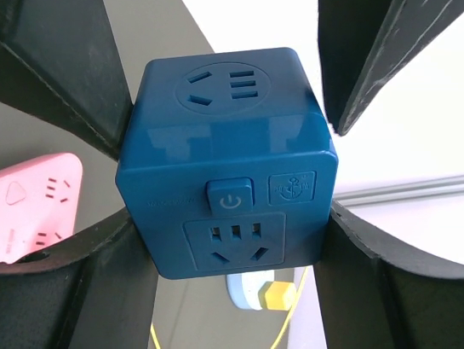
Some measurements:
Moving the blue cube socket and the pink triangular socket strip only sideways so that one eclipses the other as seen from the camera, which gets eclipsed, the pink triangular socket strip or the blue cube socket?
the pink triangular socket strip
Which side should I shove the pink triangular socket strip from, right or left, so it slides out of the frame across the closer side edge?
right
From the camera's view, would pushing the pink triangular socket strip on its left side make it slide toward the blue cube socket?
yes
